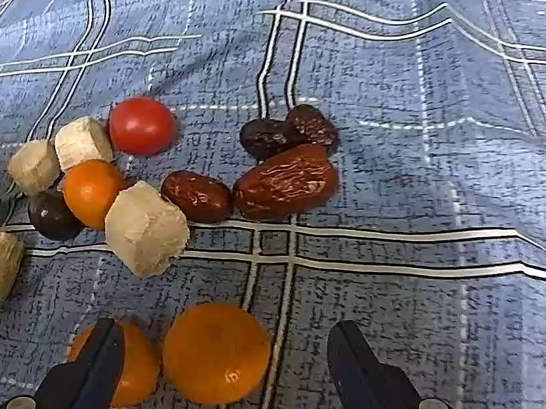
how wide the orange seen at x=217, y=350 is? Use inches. Approx. 1.4 in
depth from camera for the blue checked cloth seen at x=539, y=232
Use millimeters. Approx. 137 mm
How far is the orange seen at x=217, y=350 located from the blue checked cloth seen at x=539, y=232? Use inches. Approx. 5.6 in
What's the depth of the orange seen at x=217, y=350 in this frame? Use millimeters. Approx. 125 mm
